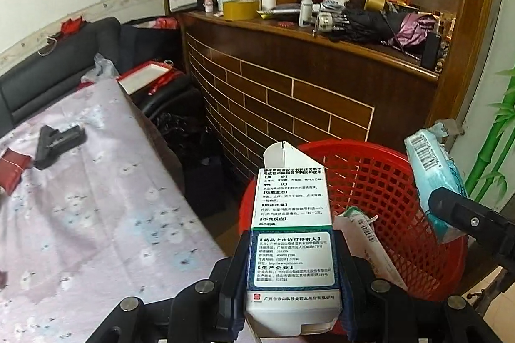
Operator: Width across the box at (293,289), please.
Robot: 3.3 centimetres
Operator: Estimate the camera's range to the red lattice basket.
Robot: 29.9 centimetres
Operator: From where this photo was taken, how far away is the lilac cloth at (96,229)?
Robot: 21.8 centimetres
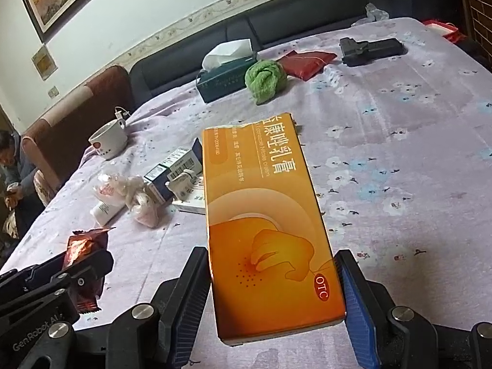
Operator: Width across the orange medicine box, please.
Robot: 4.4 centimetres
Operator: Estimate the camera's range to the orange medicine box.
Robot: 10.2 centimetres
